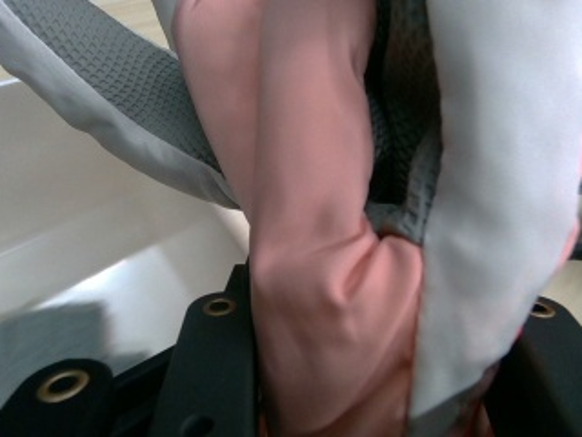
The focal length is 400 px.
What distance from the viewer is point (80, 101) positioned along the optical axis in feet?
0.300

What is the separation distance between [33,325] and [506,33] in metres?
0.310

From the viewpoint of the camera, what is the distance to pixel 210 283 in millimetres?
317

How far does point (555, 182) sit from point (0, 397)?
312 millimetres

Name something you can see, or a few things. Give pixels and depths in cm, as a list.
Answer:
- white bin (70, 219): 30.1 cm
- pink glove (333, 226): 6.4 cm

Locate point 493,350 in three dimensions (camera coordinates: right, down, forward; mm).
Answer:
(34, 22, 63)

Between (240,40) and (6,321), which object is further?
(6,321)

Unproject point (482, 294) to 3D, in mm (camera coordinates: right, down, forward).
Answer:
(30, 12, 60)

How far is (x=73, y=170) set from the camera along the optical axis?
26.5 centimetres

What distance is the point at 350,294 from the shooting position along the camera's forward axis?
6.2 centimetres

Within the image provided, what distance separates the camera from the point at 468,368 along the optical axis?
0.209 ft

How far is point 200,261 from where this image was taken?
0.322 metres

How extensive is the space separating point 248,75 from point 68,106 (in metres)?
0.047

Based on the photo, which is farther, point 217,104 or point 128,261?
point 128,261

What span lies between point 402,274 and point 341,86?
0.105 feet

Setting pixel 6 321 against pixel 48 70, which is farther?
pixel 6 321

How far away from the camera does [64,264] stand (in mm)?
290

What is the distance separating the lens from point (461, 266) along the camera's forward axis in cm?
6.1
